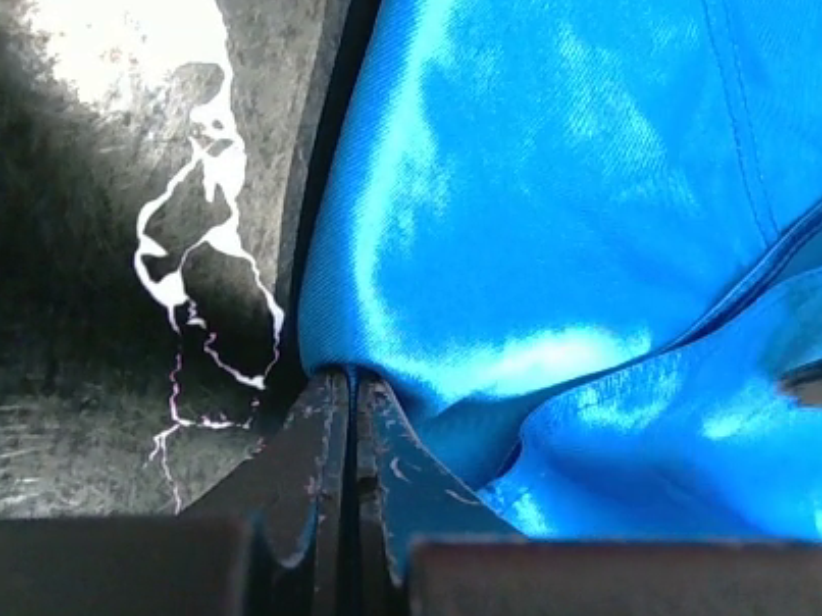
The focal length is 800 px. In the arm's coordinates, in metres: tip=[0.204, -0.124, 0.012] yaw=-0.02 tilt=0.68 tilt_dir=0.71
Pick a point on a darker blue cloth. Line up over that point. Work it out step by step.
Darker blue cloth: at (680, 143)
Going straight down, the gripper lands at: (357, 392)
Gap right in the picture ≈ 0.082 m
Gap up in the picture ≈ 0.037 m
Picture right, in the arm's axes = (cos(yaw), sin(yaw)) = (cos(-0.02), sin(-0.02)) = (1.000, -0.020)
Picture up, in the arm's axes = (-sin(yaw), cos(yaw)) = (0.020, 1.000)
Move = gap right × picture right + gap up × picture up = 0.082 × (1.000, -0.020) + 0.037 × (0.020, 1.000) = (0.083, 0.035) m
New position = tip + move = (0.204, -0.124) + (0.083, 0.035) = (0.287, -0.089) m
Length of the move = √(0.083² + 0.035²) = 0.090 m
Already lined up (within 0.02 m)? 0.090 ≥ 0.02, so no
